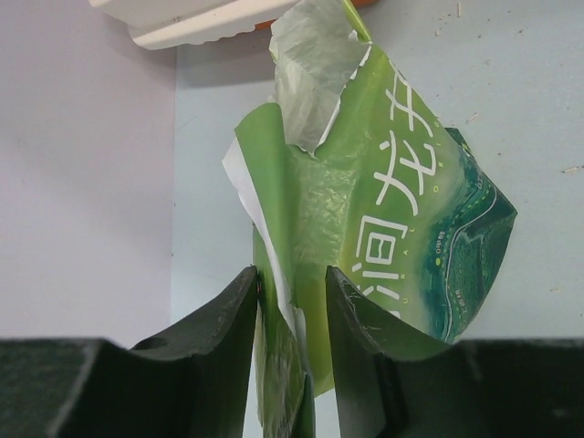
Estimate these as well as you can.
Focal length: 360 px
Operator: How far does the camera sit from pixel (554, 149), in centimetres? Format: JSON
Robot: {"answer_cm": 29}
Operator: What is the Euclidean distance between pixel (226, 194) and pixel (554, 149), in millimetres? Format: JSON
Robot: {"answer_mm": 414}
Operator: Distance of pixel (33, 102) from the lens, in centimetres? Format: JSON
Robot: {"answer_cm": 46}
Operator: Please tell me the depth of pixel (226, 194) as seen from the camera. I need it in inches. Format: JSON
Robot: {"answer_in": 22}
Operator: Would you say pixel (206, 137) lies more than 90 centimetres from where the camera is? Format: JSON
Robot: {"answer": false}
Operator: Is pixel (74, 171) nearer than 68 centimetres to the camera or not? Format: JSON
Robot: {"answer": true}
